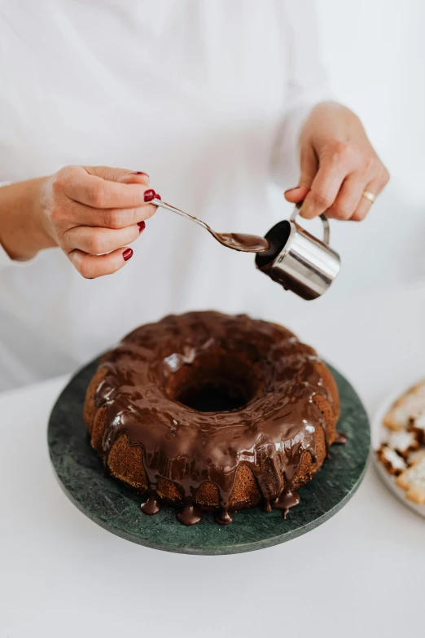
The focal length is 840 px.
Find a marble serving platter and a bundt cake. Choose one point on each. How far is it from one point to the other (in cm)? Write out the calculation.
Marble serving platter: pixel (204, 534), depth: about 69.6 cm
Bundt cake: pixel (213, 414), depth: about 76.1 cm
Offset across the image: about 9.2 cm
Depth offset = 76.1 - 69.6 = 6.5 cm
Distance = sqrt(offset across the image^2 + depth offset^2) = sqrt(9.2^2 + 6.5^2) = 11.3 cm
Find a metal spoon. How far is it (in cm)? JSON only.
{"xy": [222, 236], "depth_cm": 76.7}
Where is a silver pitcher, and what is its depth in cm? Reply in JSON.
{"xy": [300, 258], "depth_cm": 79.3}
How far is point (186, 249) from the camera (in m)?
1.042
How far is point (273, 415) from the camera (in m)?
0.746
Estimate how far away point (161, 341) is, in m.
0.847
